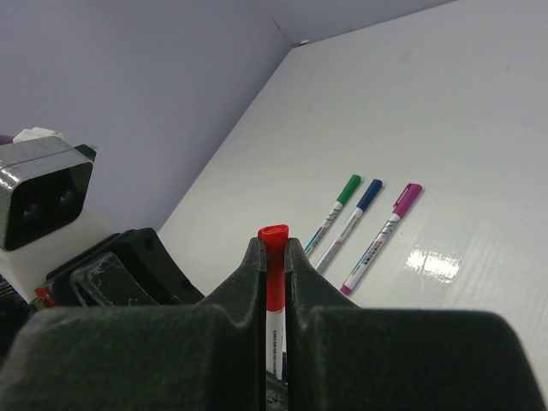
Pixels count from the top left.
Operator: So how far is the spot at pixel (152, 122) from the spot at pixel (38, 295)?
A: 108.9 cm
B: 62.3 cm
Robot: B
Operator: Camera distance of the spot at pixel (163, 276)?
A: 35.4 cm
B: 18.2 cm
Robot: B
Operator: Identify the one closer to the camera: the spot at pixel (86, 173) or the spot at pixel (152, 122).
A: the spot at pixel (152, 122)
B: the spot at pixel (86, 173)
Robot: B
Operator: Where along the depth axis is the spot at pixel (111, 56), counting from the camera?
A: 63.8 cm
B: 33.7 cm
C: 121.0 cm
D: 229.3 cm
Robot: A
